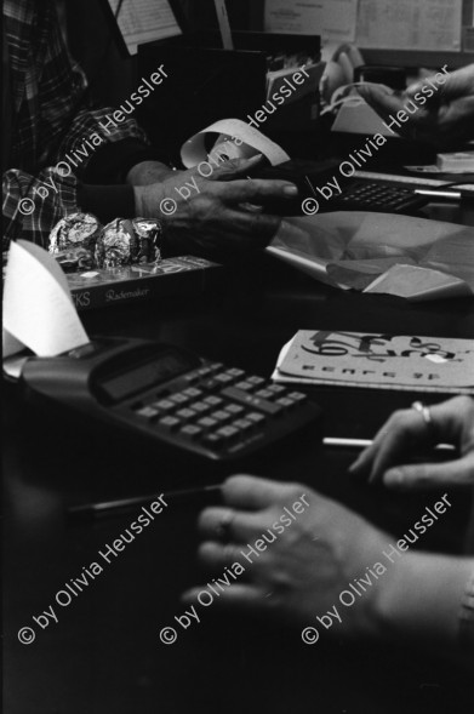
1. What distance is there between the foil-wrapped chocolate located at <75, 241> and the calculator located at <171, 397>? (in m)
0.50 m
2. How far back from the lens is the white pen located at <369, 443>? (in m)
1.15 m
3. How far from the camera would you say the foil-wrapped chocolate located at <75, 241> is? (in m)
1.57 m
4. Estimate the distance from the camera to the pen located at <135, 503>. (in m)
1.04 m
